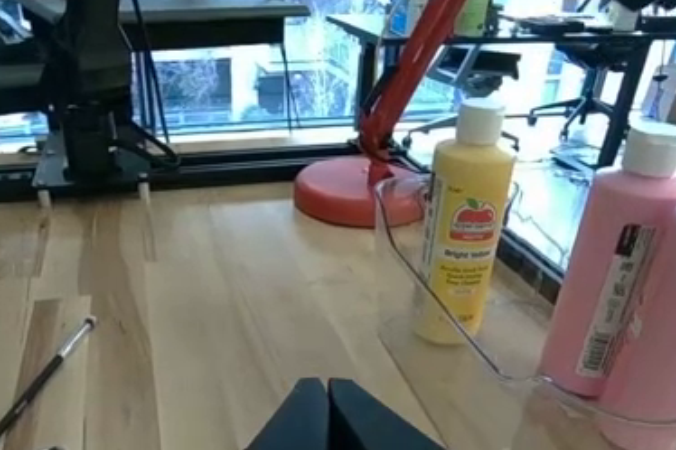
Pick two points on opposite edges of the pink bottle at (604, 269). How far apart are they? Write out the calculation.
True size ≈ 16.2 cm
Edges: (554, 380), (671, 126)
Apparent size = sqrt((671 - 554)^2 + (380 - 126)^2) = 280 px
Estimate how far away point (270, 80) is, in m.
3.41
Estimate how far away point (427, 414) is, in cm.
36.0
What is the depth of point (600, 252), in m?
0.33
